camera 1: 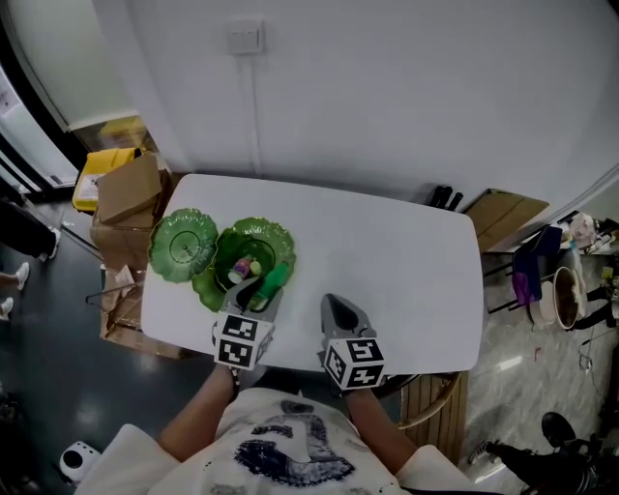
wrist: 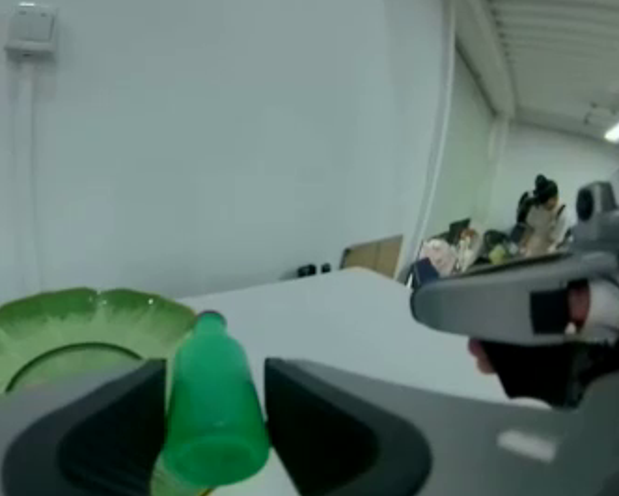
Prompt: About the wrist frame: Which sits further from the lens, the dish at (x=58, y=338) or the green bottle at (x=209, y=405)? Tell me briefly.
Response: My answer is the dish.

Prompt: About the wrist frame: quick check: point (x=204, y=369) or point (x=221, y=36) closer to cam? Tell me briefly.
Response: Point (x=204, y=369) is nearer.

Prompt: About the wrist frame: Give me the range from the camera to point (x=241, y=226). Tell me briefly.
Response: It's roughly 720 mm from the lens.

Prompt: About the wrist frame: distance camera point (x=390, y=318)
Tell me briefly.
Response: It's about 653 mm away.

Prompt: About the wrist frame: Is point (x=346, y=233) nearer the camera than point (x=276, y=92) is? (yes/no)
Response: No.

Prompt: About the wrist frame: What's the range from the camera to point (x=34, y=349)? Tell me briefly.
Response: It's roughly 129 mm from the lens.

